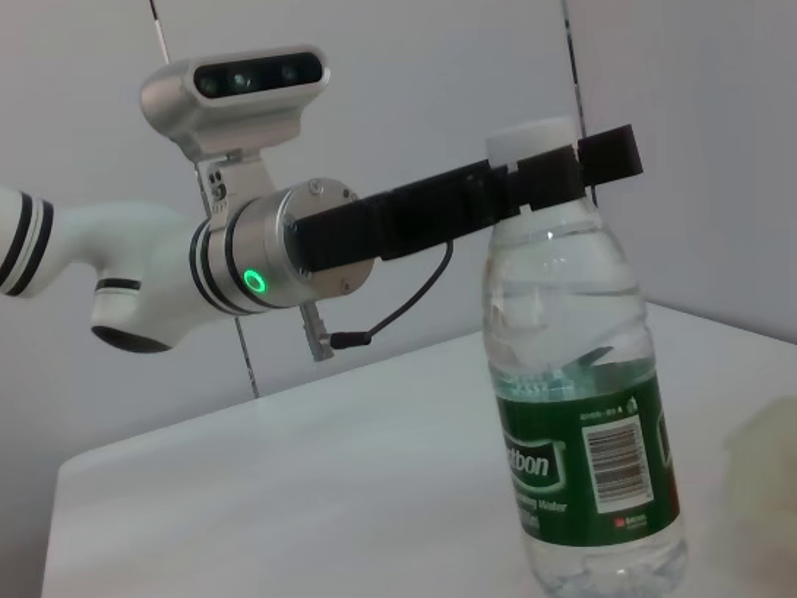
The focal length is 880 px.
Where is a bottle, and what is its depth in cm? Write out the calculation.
Position in the image: (568, 338)
Endpoints: (502, 422), (658, 390)
Size in the image = √((658 − 502)² + (422 − 390)²) = 159 px
Physical size ≈ 6.2 cm
Depth = focal length × physical size ÷ size in the image = 880 × 6.2 ÷ 159 = 34.3 cm
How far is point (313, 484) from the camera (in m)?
0.657
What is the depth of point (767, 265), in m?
0.735
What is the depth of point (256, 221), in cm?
40.2
